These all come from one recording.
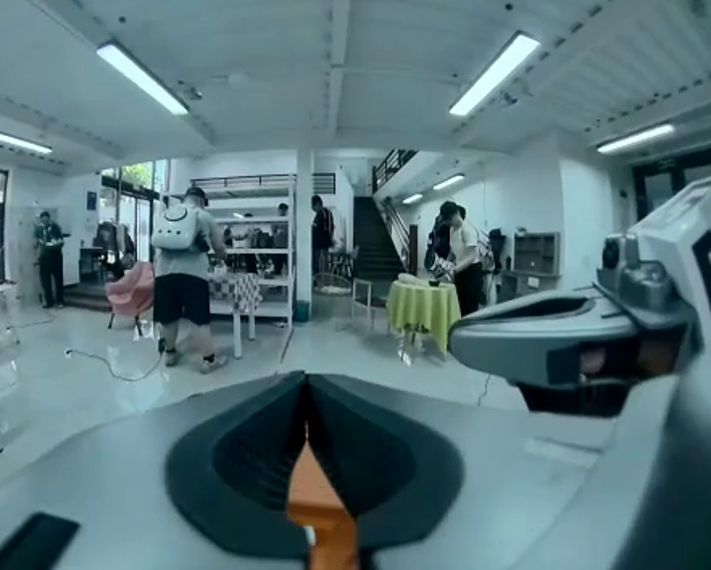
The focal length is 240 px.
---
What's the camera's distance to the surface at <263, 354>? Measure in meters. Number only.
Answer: 2.33
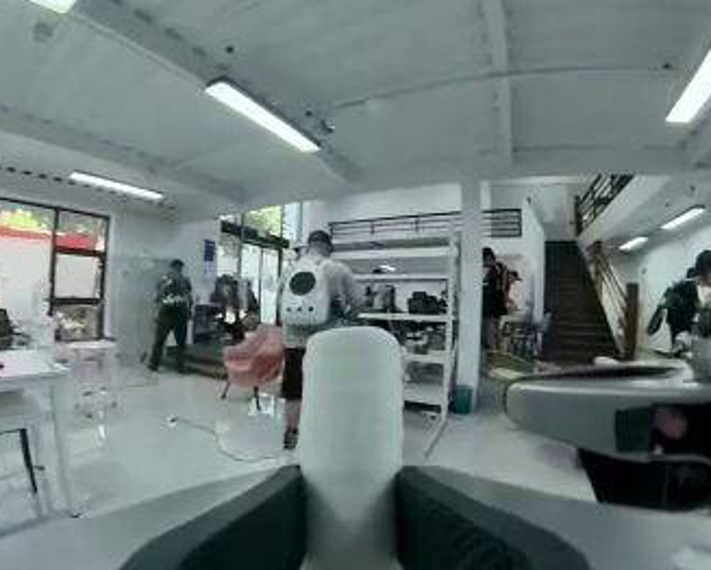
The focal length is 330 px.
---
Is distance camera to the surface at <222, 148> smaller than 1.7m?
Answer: no
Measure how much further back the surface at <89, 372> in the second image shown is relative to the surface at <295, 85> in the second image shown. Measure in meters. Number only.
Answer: 1.25
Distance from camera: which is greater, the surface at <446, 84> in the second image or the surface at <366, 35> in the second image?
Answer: surface at <446, 84> in the second image
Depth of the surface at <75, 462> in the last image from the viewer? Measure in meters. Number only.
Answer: 1.73
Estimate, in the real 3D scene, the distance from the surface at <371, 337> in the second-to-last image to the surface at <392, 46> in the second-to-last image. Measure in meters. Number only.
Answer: 3.06
